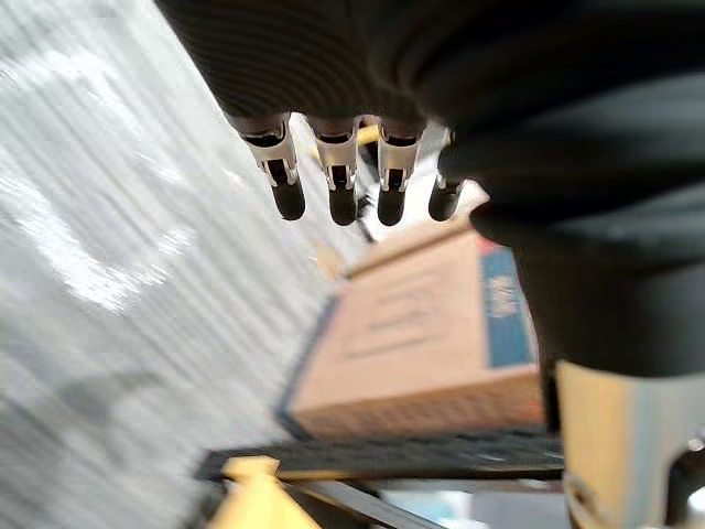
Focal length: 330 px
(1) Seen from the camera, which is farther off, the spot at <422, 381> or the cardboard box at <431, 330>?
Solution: cardboard box at <431, 330>
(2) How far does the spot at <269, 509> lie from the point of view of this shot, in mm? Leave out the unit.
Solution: 456
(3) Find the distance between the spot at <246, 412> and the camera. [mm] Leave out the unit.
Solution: 710
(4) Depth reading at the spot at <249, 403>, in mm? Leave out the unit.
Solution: 723
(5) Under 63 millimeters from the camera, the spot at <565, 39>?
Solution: yes
